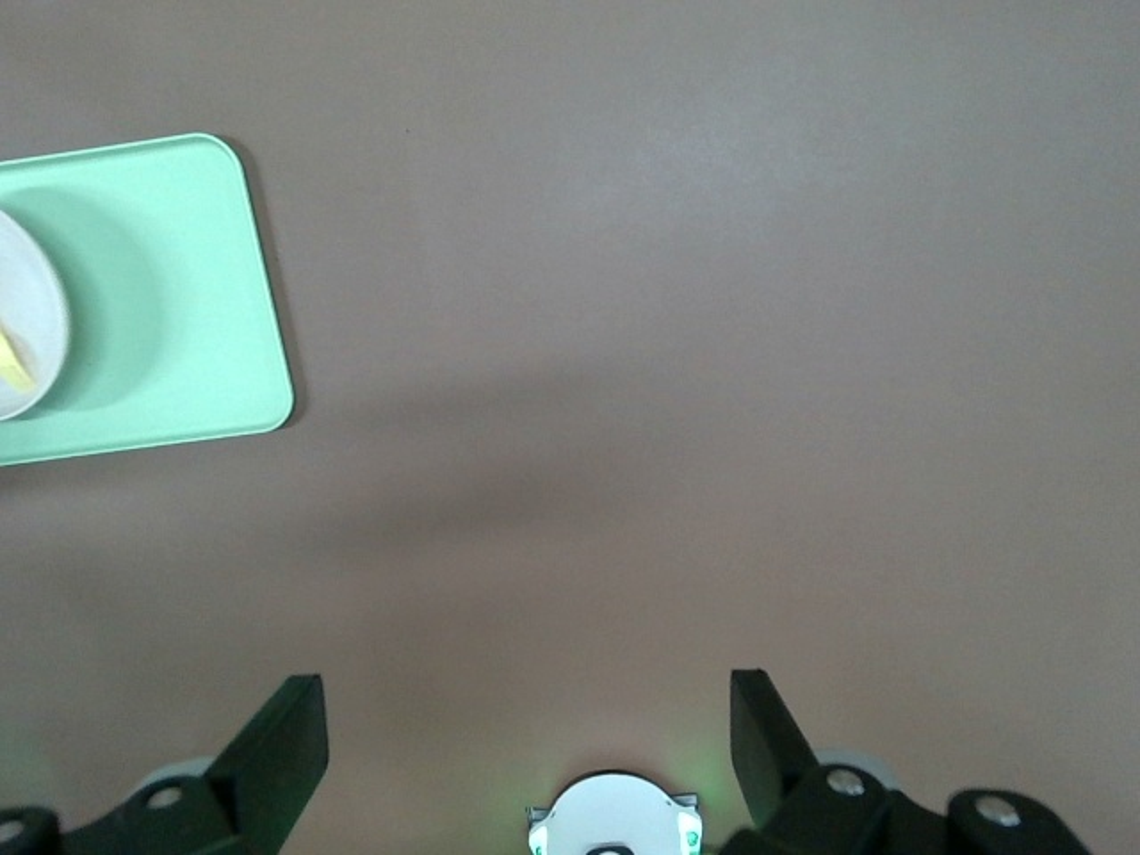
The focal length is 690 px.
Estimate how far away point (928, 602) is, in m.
0.672
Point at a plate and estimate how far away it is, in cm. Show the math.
Position in the image: (32, 303)
Endpoints: (34, 241), (34, 405)
Apparent size = 405 - 241 = 164 px
True size ≈ 14.8 cm
Depth = focal length · true size / apparent size = 690 · 14.8 / 164 = 62.3 cm
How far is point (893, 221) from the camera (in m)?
0.589
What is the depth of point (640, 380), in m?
0.630
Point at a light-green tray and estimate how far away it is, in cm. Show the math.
Position in the image: (145, 227)
Endpoints: (110, 146), (149, 446)
Apparent size = √((149 - 110)² + (446 - 146)²) = 303 px
True size ≈ 27.1 cm
Depth = focal length · true size / apparent size = 690 · 27.1 / 303 = 61.7 cm
